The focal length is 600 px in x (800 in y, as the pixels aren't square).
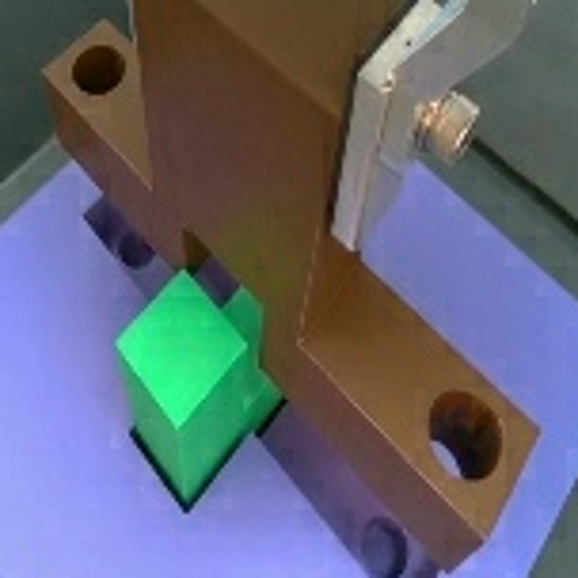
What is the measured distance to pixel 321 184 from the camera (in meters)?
0.122

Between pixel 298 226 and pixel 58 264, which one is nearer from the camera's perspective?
pixel 298 226

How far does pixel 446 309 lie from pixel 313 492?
0.266 feet

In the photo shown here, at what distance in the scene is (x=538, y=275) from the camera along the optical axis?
10.79 inches

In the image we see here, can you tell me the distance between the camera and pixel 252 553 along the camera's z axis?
0.215 meters

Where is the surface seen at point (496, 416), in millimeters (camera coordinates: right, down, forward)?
(55, 25, 167)

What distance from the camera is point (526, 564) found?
0.225 meters

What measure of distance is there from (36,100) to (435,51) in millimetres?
287

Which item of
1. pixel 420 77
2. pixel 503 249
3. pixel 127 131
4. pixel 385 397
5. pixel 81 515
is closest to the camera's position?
pixel 420 77

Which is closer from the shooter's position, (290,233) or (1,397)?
(290,233)

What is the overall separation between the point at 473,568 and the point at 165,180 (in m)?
0.149

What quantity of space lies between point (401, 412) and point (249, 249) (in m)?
0.052

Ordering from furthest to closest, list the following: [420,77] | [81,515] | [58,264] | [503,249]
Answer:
[503,249], [58,264], [81,515], [420,77]

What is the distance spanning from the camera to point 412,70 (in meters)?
0.102

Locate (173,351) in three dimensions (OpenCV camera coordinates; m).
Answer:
(-0.036, 0.015, 0.184)

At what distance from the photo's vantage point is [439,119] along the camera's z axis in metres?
0.110

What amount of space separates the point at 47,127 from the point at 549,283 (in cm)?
27.4

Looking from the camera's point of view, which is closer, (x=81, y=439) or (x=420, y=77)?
(x=420, y=77)

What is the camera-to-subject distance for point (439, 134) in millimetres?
111

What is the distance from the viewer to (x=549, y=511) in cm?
23.3

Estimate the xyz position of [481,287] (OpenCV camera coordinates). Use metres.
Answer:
(0.083, -0.001, 0.269)

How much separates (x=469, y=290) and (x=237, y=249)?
13.9 centimetres

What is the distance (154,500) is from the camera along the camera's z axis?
21.8 centimetres
